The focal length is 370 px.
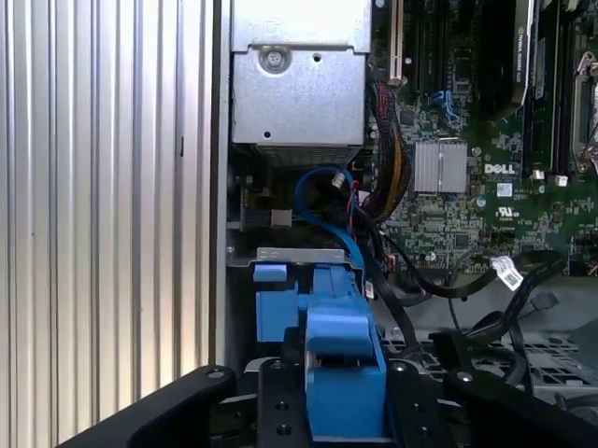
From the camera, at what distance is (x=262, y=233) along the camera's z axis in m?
0.223

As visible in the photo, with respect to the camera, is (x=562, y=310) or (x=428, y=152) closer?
(x=428, y=152)

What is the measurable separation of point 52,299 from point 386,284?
1.051ft

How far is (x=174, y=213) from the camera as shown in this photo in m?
0.346

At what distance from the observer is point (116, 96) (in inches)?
13.48

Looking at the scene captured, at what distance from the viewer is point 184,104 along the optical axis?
34.3cm

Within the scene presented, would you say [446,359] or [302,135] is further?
[302,135]

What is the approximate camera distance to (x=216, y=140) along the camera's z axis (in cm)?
17.1

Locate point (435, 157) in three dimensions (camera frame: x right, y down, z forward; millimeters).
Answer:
(114, -60, 308)

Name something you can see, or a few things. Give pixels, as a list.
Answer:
- loose blue wire (324, 198)

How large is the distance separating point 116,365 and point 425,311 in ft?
0.973

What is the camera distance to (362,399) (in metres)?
0.102

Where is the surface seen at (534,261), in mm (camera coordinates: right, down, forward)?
(134, 19, 209)

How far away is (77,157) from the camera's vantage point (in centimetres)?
34.4

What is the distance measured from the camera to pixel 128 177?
13.58 inches

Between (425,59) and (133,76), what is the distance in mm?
264

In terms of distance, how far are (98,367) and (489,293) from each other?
0.374 m
